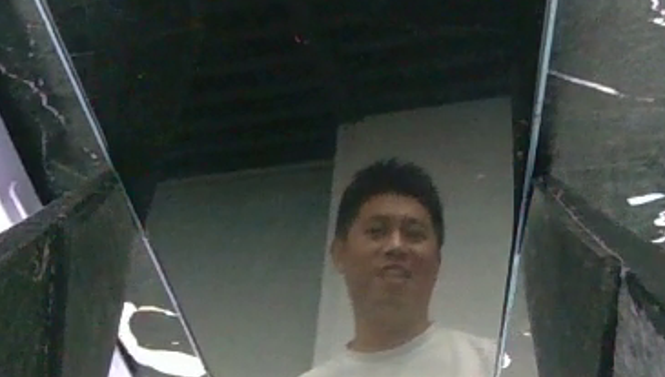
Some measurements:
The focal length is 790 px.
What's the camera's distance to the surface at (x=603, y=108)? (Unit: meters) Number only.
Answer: 0.131
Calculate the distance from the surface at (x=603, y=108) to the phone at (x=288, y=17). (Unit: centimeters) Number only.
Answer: 5.8
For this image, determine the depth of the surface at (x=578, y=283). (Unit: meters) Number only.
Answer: 0.109
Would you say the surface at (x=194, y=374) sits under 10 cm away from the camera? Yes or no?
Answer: No
